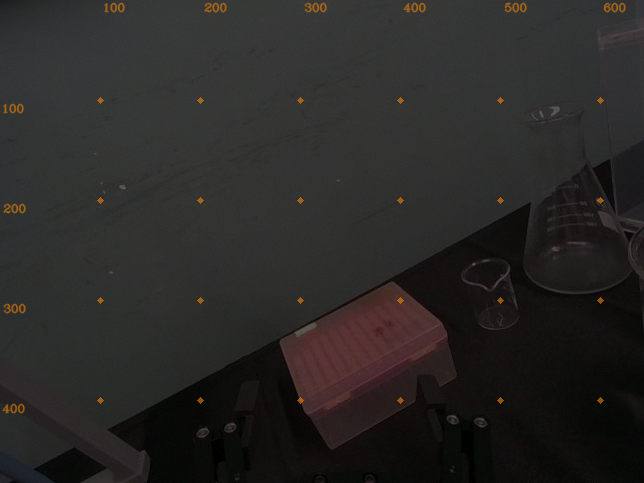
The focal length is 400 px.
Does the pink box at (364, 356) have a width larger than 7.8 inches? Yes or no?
no
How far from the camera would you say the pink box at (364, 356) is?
11.4 inches
